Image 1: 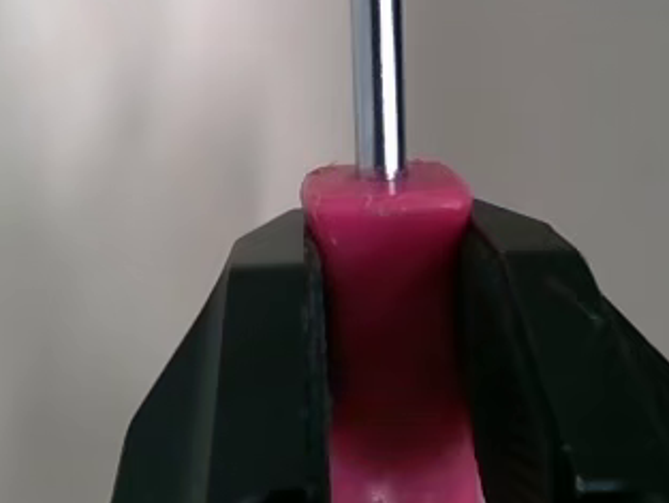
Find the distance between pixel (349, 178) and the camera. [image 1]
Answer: 3.6 in
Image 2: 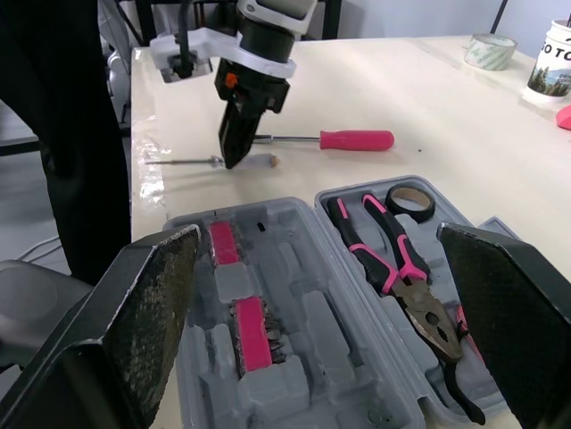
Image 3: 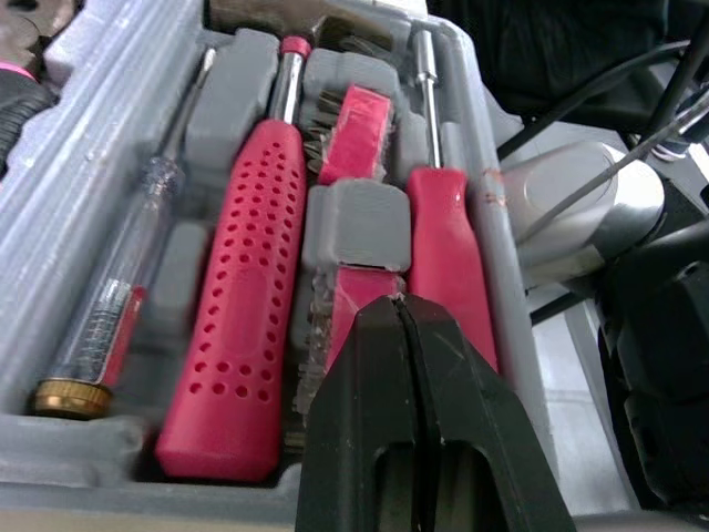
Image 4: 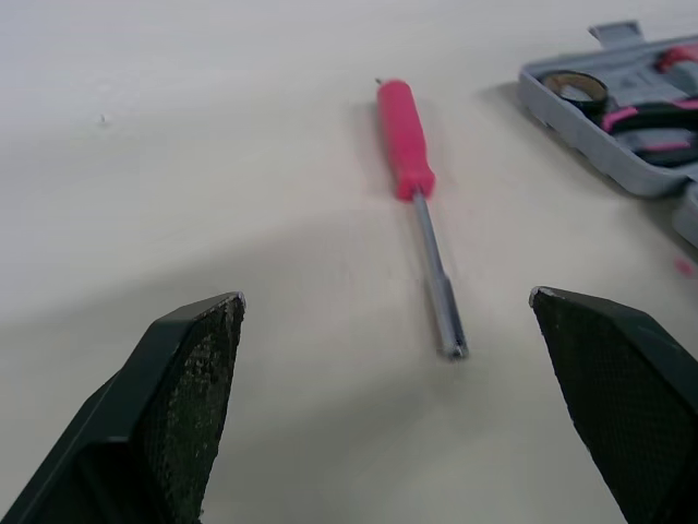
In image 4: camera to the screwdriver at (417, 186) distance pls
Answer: 7.8 in
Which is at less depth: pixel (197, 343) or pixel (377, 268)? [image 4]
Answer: pixel (197, 343)
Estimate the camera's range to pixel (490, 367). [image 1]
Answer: 3.1 in
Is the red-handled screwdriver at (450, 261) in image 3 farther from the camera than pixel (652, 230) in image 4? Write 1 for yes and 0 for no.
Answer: 0
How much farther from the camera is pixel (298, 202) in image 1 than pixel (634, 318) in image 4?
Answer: 2.8 in
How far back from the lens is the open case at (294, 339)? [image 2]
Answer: 8.5 in
